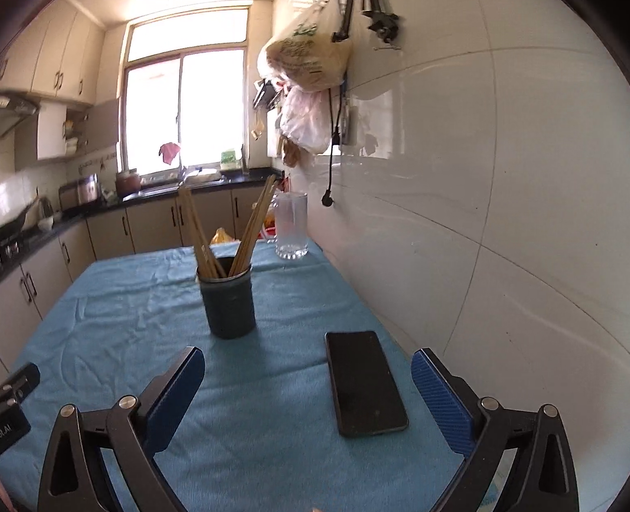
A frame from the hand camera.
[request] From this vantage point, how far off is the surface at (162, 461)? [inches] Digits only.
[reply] 5.8
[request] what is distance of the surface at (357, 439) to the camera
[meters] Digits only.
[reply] 0.201
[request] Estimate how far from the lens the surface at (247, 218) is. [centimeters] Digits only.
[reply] 158.0
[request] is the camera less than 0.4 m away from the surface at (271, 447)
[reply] yes
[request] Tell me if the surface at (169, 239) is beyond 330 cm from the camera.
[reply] no
